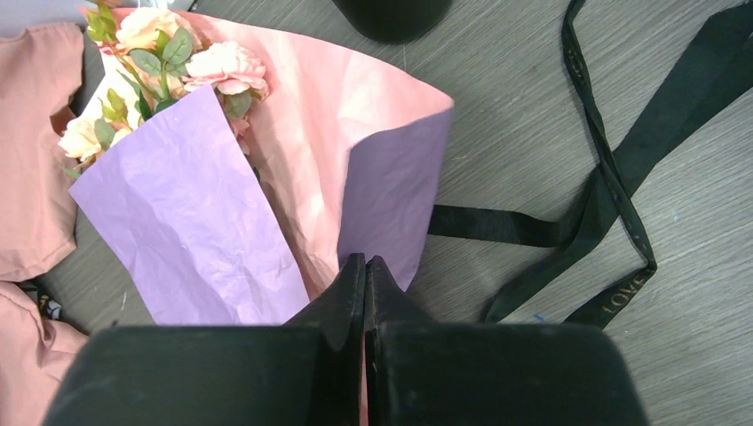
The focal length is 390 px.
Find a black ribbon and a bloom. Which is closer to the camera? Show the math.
Black ribbon: at (709, 79), depth: about 24.3 cm
Bloom: at (225, 67), depth: about 33.8 cm
Depths: 24.3 < 33.8
Closer to the camera: black ribbon
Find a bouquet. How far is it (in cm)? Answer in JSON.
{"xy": [228, 97], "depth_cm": 34.4}
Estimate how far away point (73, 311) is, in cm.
50.6
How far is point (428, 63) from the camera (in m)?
0.314
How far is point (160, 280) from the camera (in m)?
0.374
